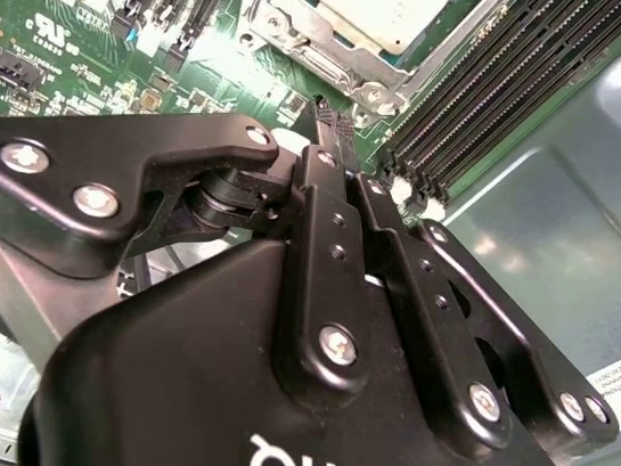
Less than 6.9 centimetres between the lens and the spot at x=374, y=307?
A) Yes
B) No
B
The spot at x=578, y=38 nearer to the lens than the spot at x=186, y=238?
A) Yes
B) No
B
Where along the depth axis is the spot at x=353, y=176, counting from the camera?
A) 14 centimetres
B) 8 centimetres
A
For this image, is the spot at x=266, y=358 less than 10 centimetres away from the camera?
A) Yes
B) No
A
Estimate depth: the spot at x=470, y=73.
A) 9 centimetres
B) 18 centimetres
B
